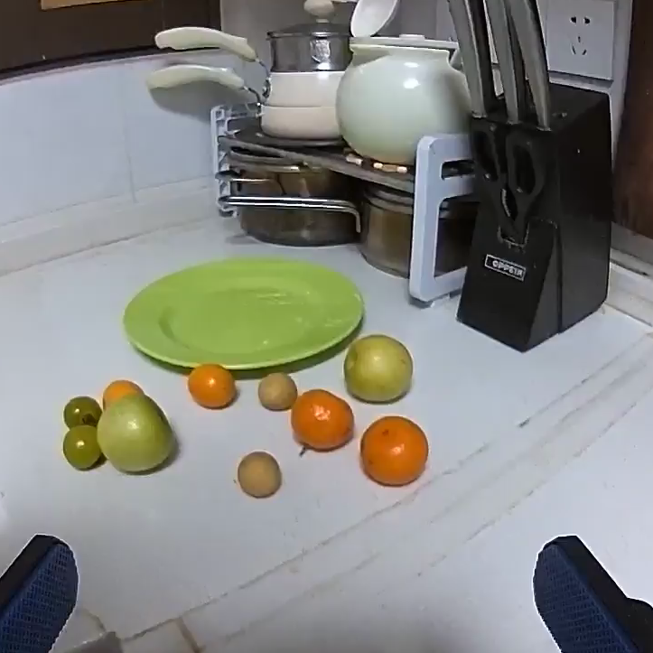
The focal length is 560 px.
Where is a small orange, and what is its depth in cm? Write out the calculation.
Position in the image: (396, 446)
Endpoints: (393, 415), (393, 485)
Span in pixels = 485 − 415 = 70 px
Physical span ≈ 4.2 cm
Distance from the camera = focal length × physical span ÷ span in pixels = 560 × 4.2 ÷ 70 = 33.6 cm
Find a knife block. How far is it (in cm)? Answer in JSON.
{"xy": [541, 275], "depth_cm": 43.7}
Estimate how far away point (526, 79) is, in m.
0.361
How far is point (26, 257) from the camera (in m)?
0.664
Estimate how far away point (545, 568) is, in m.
0.104
